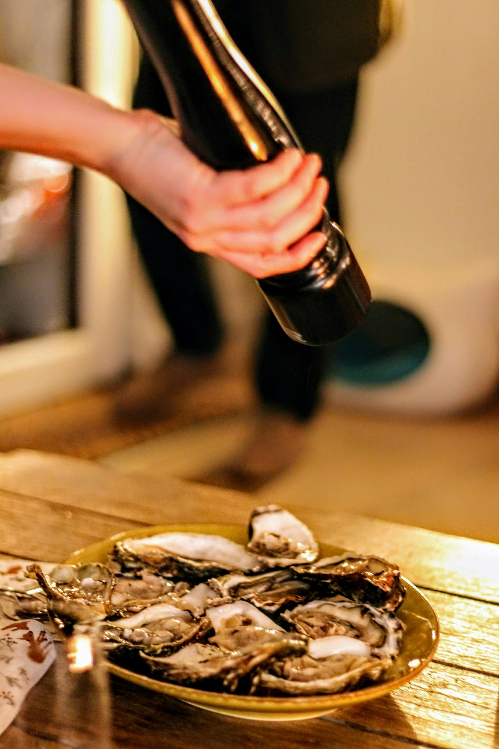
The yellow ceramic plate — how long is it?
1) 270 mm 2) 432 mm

1

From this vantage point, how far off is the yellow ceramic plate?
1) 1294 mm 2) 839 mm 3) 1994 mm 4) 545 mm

2

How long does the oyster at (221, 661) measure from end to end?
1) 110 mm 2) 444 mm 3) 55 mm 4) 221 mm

1

